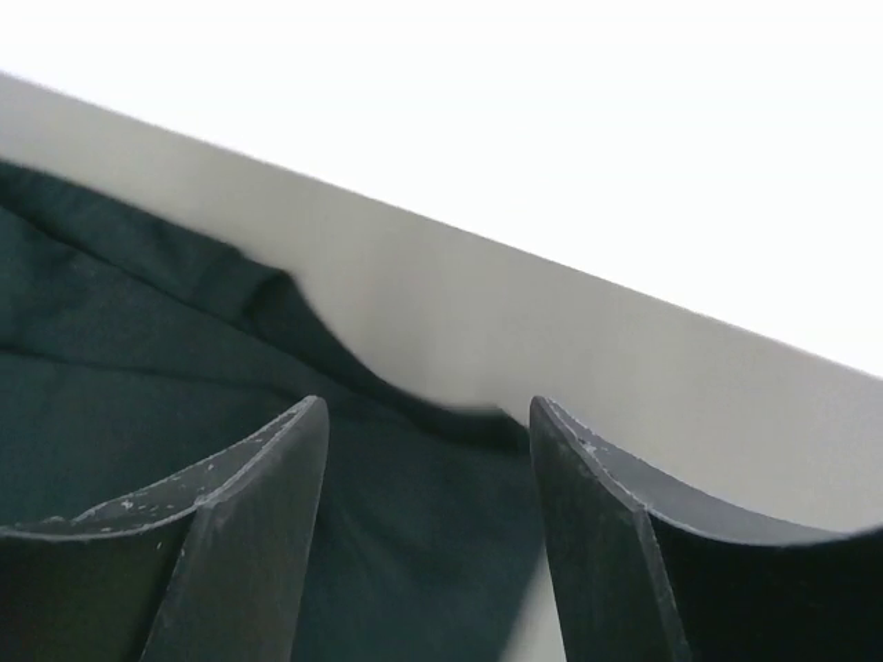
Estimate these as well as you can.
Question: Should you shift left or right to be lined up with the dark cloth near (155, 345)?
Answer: left

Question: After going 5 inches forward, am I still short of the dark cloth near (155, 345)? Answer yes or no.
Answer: no

